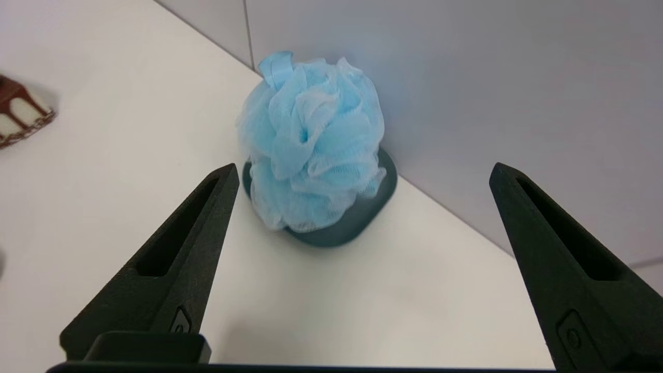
> The fluffy light blue bath pouf width?
10.8cm.
